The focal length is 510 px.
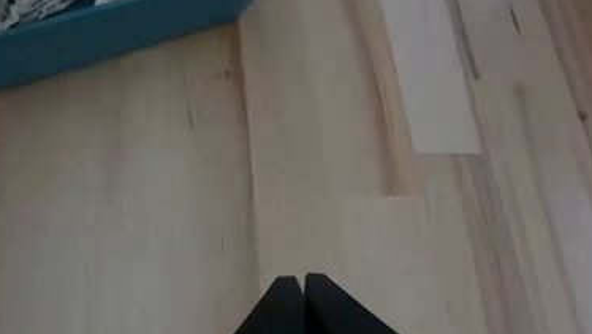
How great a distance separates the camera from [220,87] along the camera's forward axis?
289mm

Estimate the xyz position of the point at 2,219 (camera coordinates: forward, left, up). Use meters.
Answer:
(0.228, 0.139, -0.024)

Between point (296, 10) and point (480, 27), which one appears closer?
point (296, 10)

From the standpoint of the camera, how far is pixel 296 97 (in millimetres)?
297

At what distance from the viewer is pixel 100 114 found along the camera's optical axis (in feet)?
0.867

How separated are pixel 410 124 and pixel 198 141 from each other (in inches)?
4.82

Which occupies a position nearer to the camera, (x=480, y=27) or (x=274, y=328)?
(x=274, y=328)

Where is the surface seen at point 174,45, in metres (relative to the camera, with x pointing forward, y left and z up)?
(0.295, 0.070, 0.070)

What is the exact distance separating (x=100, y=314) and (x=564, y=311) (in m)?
0.233

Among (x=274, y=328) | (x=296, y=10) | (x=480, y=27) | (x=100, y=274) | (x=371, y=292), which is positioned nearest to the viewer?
(x=274, y=328)

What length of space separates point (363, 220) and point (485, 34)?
163mm

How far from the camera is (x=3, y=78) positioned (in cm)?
24.7

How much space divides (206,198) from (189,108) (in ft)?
0.176

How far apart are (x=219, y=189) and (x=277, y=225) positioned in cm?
3.5

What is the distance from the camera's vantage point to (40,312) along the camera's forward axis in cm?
21.4

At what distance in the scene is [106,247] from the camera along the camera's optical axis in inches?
9.21

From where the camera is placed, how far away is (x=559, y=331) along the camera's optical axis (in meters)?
0.269

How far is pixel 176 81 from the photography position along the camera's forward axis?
284 millimetres

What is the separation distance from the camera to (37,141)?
0.249 metres

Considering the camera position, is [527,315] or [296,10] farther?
[296,10]

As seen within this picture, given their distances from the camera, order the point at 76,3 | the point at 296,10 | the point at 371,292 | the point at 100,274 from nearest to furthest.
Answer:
the point at 100,274
the point at 371,292
the point at 76,3
the point at 296,10

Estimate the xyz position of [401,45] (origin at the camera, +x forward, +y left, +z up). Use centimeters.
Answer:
(33.2, -6.3, 7.4)

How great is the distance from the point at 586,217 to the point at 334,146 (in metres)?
0.148
